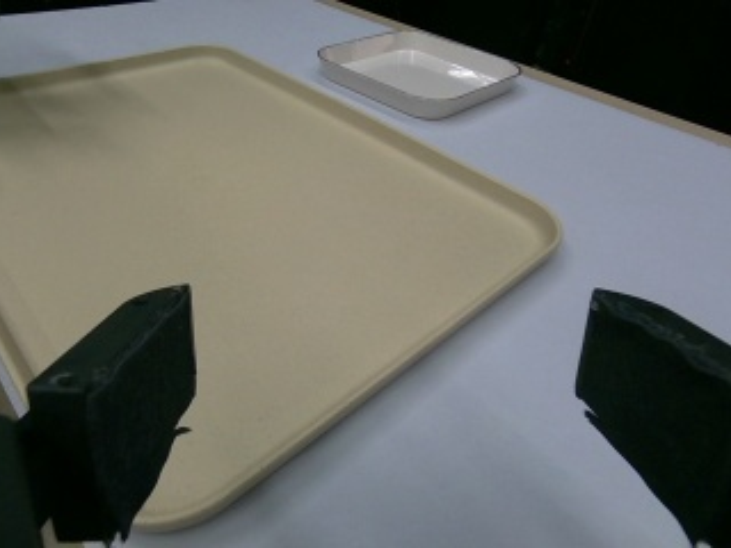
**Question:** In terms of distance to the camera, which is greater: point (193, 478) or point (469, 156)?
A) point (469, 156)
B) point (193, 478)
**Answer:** A

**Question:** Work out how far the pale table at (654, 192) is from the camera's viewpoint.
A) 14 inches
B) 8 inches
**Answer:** A

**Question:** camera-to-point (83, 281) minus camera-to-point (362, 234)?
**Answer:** -2 inches.

